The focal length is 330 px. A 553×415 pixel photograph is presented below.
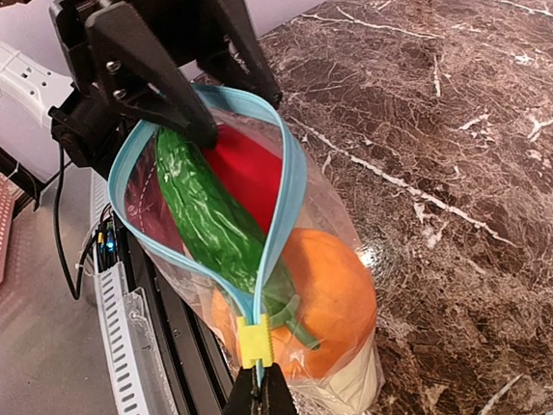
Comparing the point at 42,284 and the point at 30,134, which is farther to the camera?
the point at 30,134

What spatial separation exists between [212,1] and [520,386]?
295 mm

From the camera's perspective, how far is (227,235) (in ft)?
0.40

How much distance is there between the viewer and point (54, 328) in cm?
33.9

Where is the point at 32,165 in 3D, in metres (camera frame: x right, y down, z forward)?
(-0.503, -0.088, 0.551)

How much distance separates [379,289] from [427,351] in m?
0.06

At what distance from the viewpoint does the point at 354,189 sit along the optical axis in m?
0.30

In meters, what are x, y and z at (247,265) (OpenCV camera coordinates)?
(-0.010, 0.021, 0.116)

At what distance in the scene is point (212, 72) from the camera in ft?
0.60

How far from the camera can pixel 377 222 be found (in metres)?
0.27

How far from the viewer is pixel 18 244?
1.639 feet

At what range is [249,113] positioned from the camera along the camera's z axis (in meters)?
0.15

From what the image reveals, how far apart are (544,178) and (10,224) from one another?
87.3 centimetres

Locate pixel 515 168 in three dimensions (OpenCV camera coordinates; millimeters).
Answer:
(213, -35, 240)

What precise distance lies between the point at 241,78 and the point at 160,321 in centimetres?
23.5

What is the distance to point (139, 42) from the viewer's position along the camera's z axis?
11.9cm

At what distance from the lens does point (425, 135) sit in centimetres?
29.8

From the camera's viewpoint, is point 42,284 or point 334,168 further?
point 42,284

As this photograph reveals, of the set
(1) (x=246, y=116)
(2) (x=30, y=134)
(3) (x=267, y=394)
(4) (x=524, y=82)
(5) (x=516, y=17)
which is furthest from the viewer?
(2) (x=30, y=134)

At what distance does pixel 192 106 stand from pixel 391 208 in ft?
0.65

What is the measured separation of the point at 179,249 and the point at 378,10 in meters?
0.53

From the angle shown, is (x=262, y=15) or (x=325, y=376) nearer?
(x=325, y=376)

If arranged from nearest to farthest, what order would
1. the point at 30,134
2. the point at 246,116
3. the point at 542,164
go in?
the point at 246,116 → the point at 542,164 → the point at 30,134
